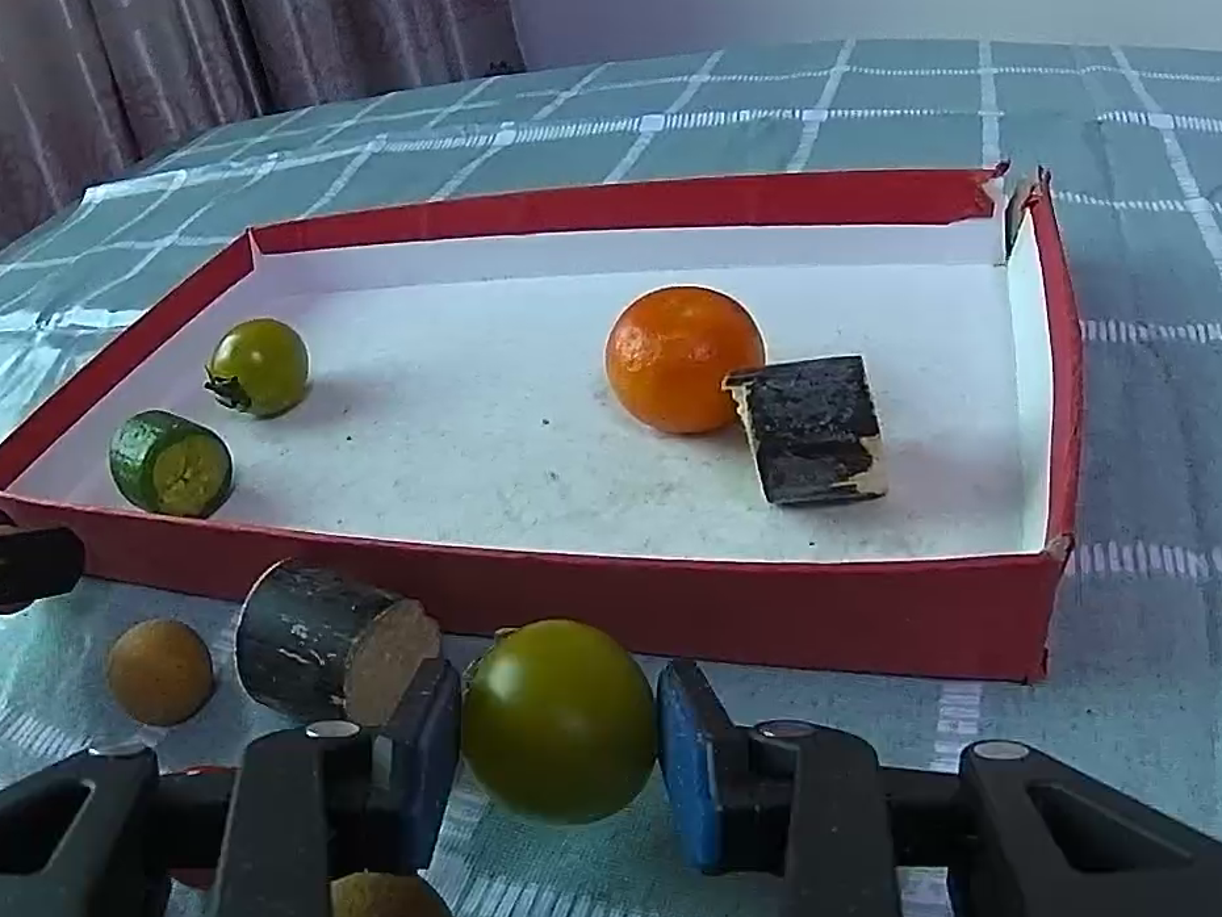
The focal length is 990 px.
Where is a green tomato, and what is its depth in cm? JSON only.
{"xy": [556, 720], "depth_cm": 13.1}
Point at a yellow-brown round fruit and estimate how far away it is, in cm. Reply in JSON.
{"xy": [162, 673], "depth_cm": 21.9}
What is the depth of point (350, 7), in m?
1.242
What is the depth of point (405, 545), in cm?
20.8
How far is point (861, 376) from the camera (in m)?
0.222
